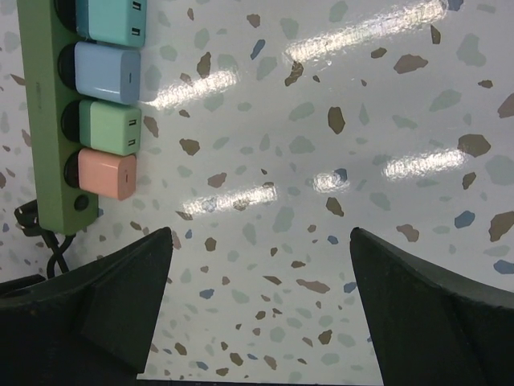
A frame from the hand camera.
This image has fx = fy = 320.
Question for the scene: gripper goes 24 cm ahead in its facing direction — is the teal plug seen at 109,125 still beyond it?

No

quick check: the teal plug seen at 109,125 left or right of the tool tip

Left

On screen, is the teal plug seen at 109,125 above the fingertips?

Yes

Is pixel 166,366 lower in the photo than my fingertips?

Yes

